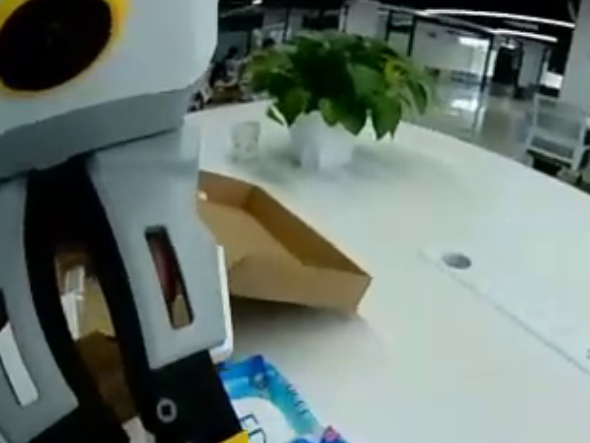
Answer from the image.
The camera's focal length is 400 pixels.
(1) Now find how far the spot at (x=325, y=388) is from the potted green plant seen at (x=338, y=88). Report lengths in millimeters.
Solution: 588
(2) Which is farther away in this picture, the potted green plant seen at (x=338, y=88) or the spot at (x=451, y=417)?
Solution: potted green plant seen at (x=338, y=88)
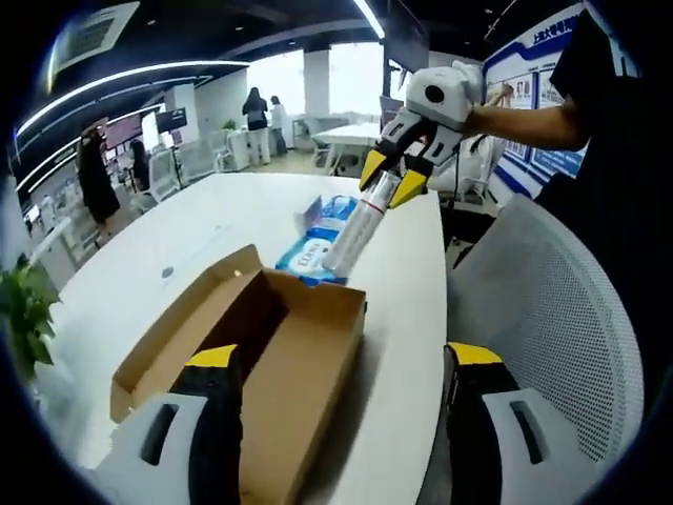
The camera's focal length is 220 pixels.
(3) Now find how far the blue wipes packet seen at (x=311, y=255) is from the spot at (x=271, y=180). Report lengths in millimeters.
Solution: 610
(4) Which is farther away in this picture, the spot at (x=282, y=405) or the blue wipes packet seen at (x=311, y=255)?
Solution: blue wipes packet seen at (x=311, y=255)
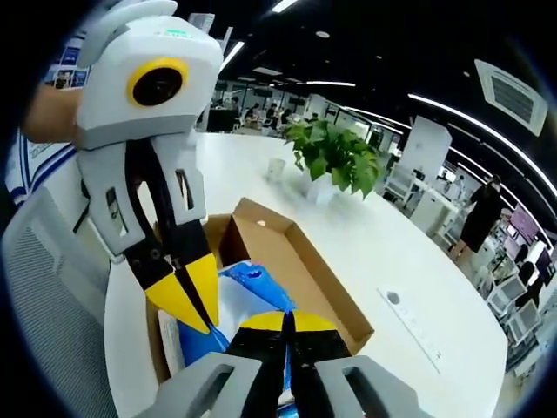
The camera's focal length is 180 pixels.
(5) Now find how far the cardboard shoe box seen at (x=300, y=252) is from the spot at (x=169, y=246). Report lengths in millimeters.
Solution: 321
(6) Which is farther away in this picture, the cardboard shoe box seen at (x=300, y=252) or the spot at (x=391, y=175)?
Solution: spot at (x=391, y=175)
